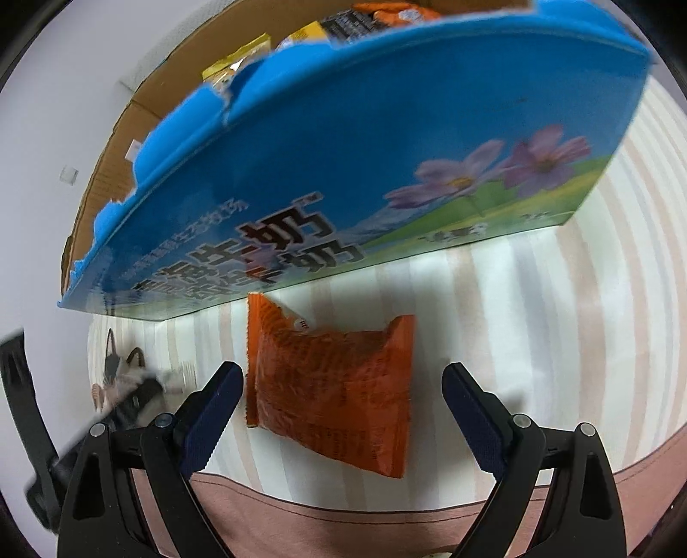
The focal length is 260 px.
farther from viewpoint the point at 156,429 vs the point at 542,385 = the point at 542,385
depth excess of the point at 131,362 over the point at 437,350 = 0.095 meters
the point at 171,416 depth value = 0.070 meters
